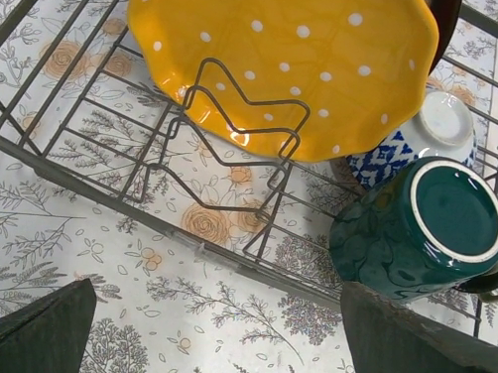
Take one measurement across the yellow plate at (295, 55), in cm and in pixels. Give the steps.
Real span ≈ 19.1 cm
Edges: (152, 78), (427, 78)
Span in the image = 427 - 152 = 275 px
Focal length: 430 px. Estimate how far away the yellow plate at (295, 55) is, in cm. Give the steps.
Distance from the camera = focal length × real span / span in the image = 430 × 19.1 / 275 = 29.9 cm
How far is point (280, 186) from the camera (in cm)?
33.3
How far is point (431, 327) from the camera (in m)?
0.098
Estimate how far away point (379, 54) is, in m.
0.250
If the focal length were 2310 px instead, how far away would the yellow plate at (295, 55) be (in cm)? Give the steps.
Distance from the camera = focal length × real span / span in the image = 2310 × 19.1 / 275 = 160.4 cm
